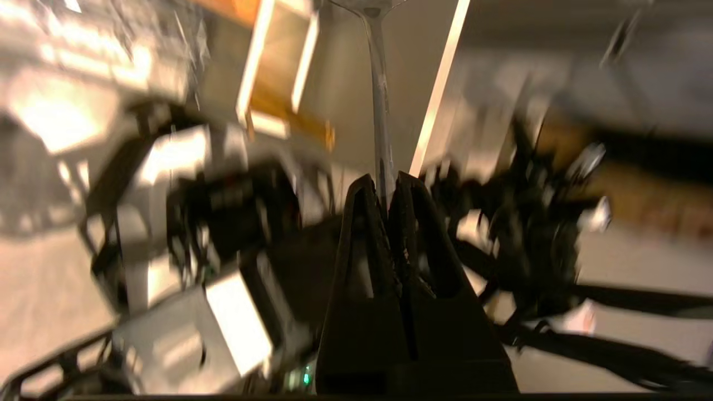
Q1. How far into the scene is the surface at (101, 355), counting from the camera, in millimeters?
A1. 426 millimetres

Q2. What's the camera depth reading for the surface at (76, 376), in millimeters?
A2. 410 millimetres

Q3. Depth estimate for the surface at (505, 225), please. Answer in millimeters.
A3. 561 millimetres

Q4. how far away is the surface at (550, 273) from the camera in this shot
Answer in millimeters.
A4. 551 millimetres

